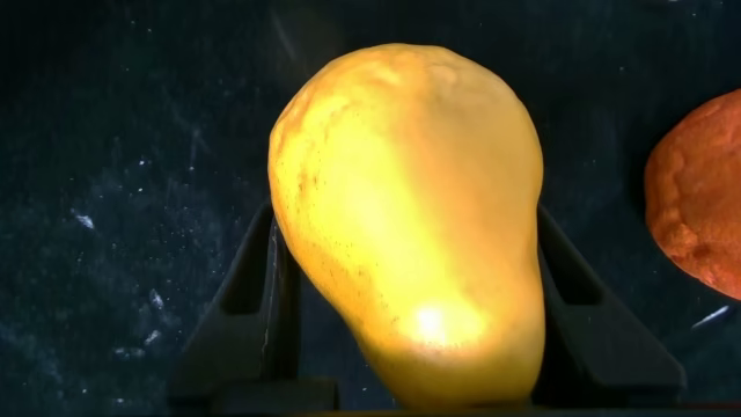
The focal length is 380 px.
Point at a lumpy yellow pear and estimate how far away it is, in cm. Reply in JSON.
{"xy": [405, 158], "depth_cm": 6.9}
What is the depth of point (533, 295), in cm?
6.9
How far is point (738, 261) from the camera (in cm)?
10.7
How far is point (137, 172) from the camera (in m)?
0.125
